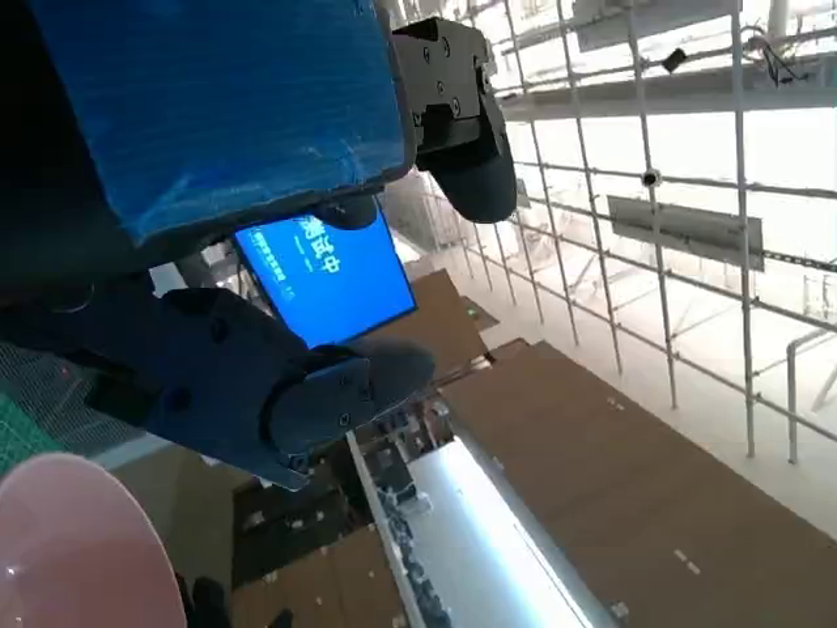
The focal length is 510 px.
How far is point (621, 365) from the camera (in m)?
3.59
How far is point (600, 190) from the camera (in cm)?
349.0
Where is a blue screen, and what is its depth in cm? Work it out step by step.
Location: (328, 268)
Edges: (267, 295), (396, 248)
Size in the image = √((396 - 267)² + (295 - 248)²) = 137 px
Actual size ≈ 36.2 cm
Depth = focal length · actual size / size in the image = 510 · 36.2 / 137 = 134.8 cm
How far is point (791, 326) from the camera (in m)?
2.58
